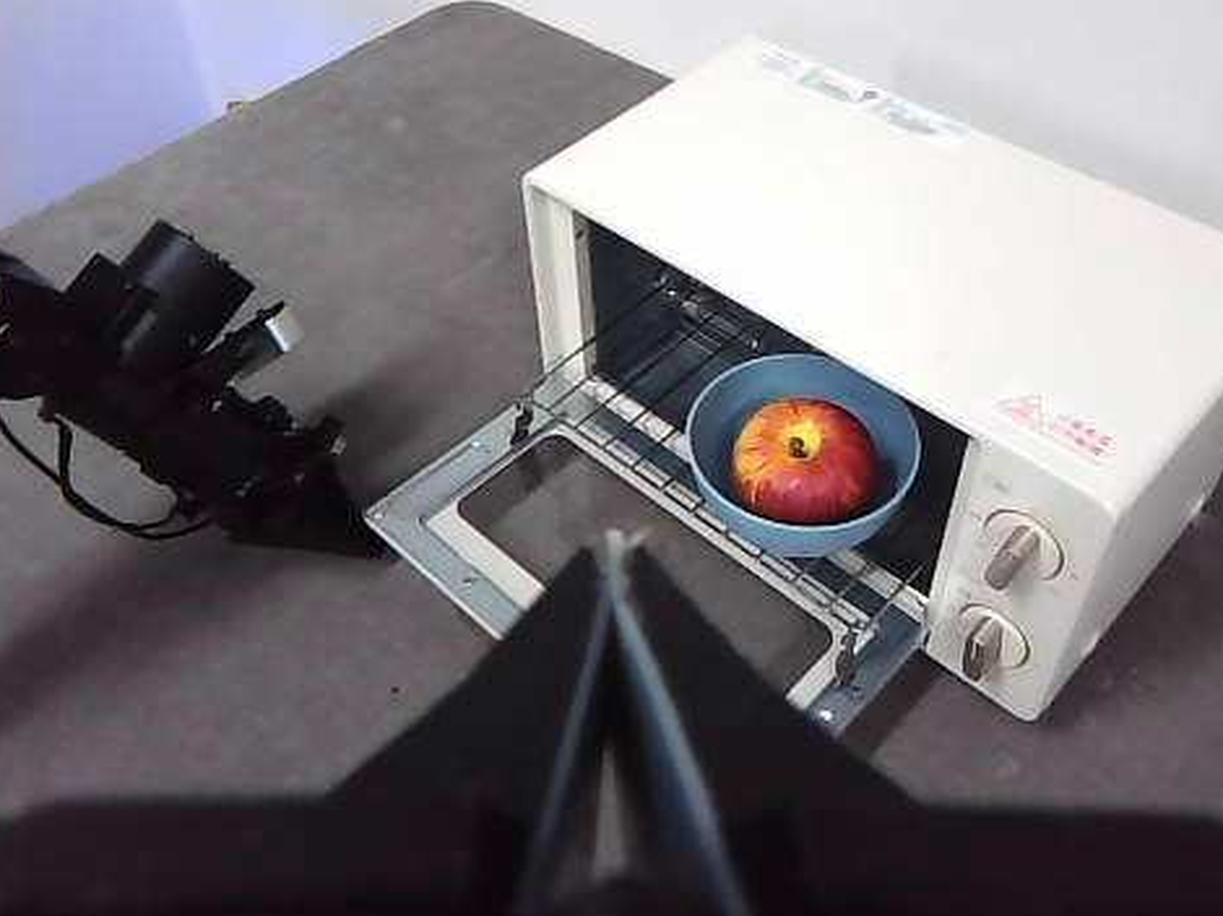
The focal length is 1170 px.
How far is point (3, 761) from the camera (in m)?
0.628
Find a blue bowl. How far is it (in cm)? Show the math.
Pixel: (766, 378)
Endpoints: (699, 401), (896, 506)
Size in pixels = sqrt((896 - 699)^2 + (506 - 401)^2) = 223 px
True size ≈ 11.5 cm
Distance = focal length * true size / size in pixels = 1170 * 11.5 / 223 = 60.3 cm
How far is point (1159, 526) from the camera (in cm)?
59.0
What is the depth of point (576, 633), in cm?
10.5
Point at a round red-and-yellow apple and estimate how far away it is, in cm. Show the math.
Pixel: (800, 461)
Endpoints: (732, 460), (878, 460)
Size in pixels = 878 - 732 = 146 px
True size ≈ 7.2 cm
Distance = focal length * true size / size in pixels = 1170 * 7.2 / 146 = 57.7 cm
